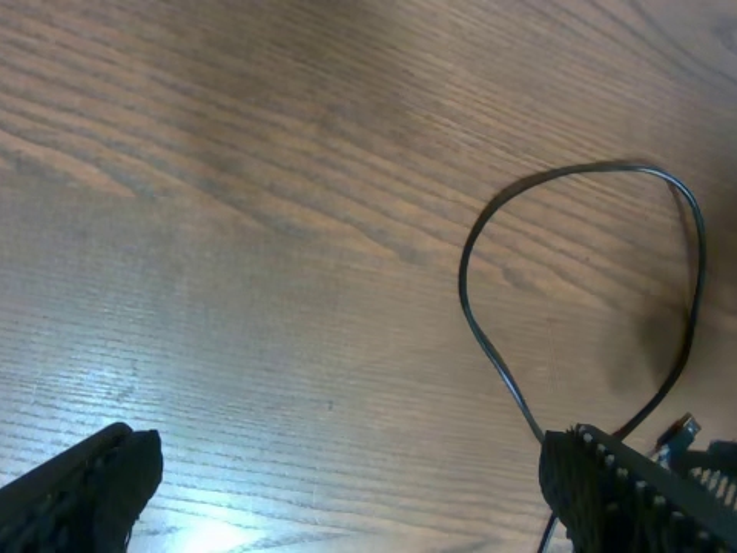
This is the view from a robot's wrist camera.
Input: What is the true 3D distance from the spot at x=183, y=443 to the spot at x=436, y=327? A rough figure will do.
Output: 17 cm.
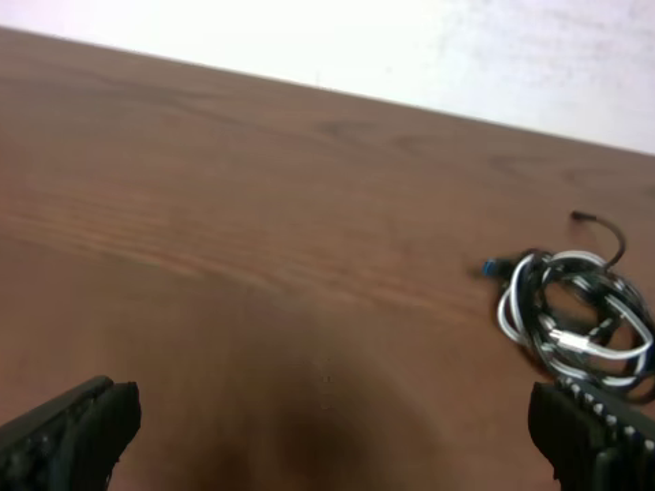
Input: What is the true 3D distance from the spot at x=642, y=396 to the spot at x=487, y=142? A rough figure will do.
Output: 34 cm.
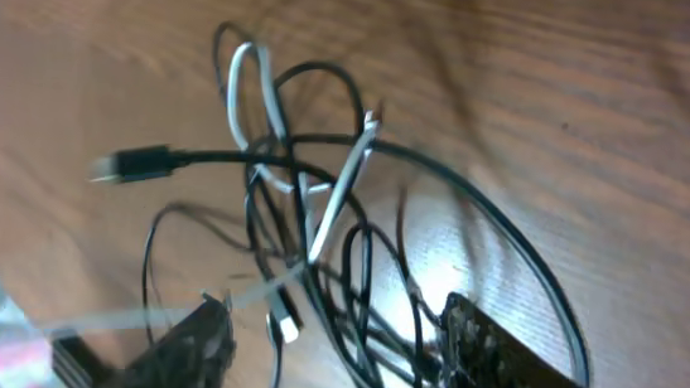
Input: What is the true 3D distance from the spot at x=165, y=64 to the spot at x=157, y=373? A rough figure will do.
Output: 36 cm.
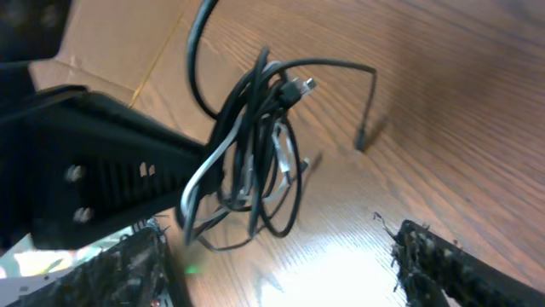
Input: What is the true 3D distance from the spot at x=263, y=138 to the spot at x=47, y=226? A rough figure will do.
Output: 10 cm.
